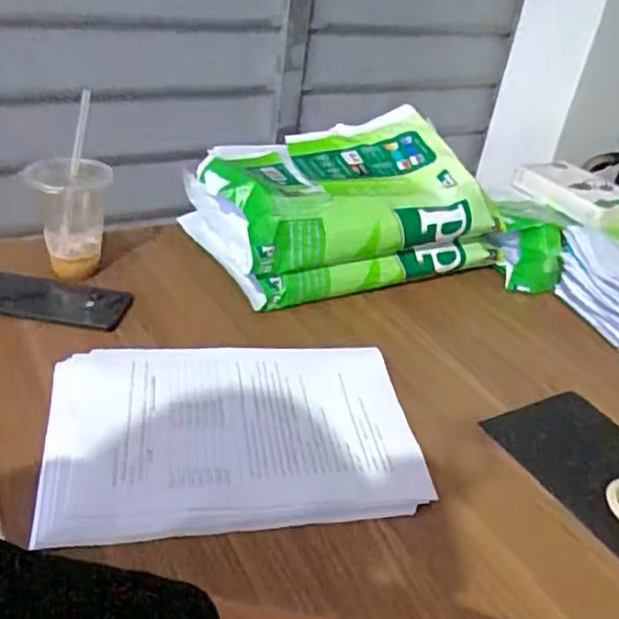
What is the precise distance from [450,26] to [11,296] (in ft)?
4.279

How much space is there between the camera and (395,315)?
0.776 metres

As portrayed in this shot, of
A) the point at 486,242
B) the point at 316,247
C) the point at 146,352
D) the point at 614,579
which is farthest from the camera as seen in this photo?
the point at 486,242

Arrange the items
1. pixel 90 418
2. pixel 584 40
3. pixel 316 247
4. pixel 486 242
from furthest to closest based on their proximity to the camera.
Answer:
pixel 584 40 → pixel 486 242 → pixel 316 247 → pixel 90 418

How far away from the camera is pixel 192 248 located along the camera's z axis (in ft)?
2.697

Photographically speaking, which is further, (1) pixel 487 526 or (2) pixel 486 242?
(2) pixel 486 242

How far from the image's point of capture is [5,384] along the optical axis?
0.676 meters

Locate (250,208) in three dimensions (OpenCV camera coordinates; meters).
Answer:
(-0.063, -0.106, 0.690)

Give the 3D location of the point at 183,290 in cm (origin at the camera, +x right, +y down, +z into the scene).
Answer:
(-14.7, -2.2, 76.1)

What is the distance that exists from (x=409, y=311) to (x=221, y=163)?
0.296 meters

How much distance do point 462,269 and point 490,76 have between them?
1222 mm

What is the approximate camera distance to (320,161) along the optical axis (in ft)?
2.686

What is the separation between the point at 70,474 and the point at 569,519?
0.407m

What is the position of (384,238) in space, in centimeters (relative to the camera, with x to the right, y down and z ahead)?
(9.0, -8.6, 78.5)

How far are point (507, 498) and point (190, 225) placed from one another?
0.541 m

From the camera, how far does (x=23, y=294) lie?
2.475 feet

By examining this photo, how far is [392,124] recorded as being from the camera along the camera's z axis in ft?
2.868

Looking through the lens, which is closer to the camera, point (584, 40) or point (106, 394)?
point (106, 394)

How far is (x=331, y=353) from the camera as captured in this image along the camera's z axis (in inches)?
26.67

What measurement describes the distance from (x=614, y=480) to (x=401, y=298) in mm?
321

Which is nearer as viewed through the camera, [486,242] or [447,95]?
[486,242]

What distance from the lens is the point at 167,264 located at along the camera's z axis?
0.801 m

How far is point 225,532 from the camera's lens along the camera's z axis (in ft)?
1.619
